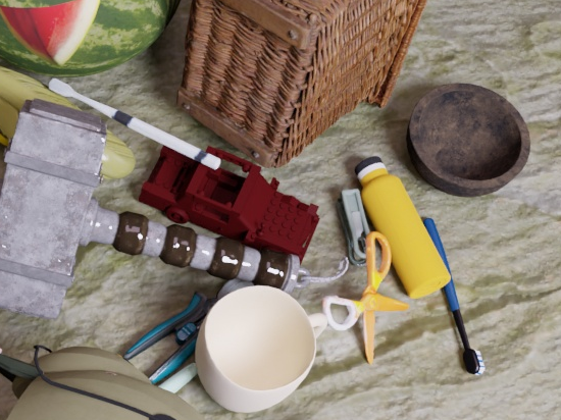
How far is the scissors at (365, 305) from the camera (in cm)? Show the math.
Edge pixels: (388, 240), (329, 325)
Real size across the view: about 9.5 cm
Size in pixels = sqrt((388 - 329)^2 + (325 - 240)^2) = 103 px
Focal length: about 940 px
Depth = focal length * real size / size in pixels = 940 * 9.5 / 103 = 86.7 cm
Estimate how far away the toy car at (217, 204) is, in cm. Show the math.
Edge pixels: (152, 169), (317, 223)
Real size across the view: about 16.7 cm
Size in pixels = sqrt((317 - 152)^2 + (223 - 169)^2) = 174 px
Depth = focal length * real size / size in pixels = 940 * 16.7 / 174 = 90.2 cm
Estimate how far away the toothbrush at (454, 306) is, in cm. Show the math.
Edge pixels: (425, 217), (477, 375)
Real size across the view: about 16.1 cm
Size in pixels = sqrt((477 - 425)^2 + (375 - 217)^2) = 166 px
Depth = focal length * real size / size in pixels = 940 * 16.1 / 166 = 91.2 cm
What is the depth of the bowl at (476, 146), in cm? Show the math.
Edge pixels: (406, 139), (530, 139)
Real size across the view: about 12.5 cm
Size in pixels = 530 - 406 = 124 px
Depth = focal length * real size / size in pixels = 940 * 12.5 / 124 = 94.8 cm
